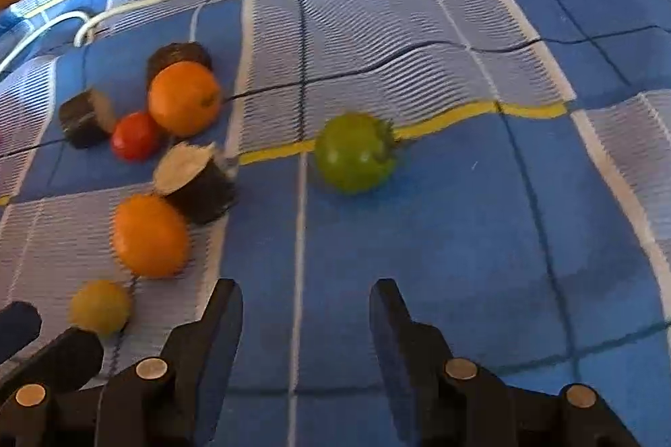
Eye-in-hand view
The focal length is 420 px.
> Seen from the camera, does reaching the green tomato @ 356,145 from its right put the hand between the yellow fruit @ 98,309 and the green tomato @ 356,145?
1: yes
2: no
2
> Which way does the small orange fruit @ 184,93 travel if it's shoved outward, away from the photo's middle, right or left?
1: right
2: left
2
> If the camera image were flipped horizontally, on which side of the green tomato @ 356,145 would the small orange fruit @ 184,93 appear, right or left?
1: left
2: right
2
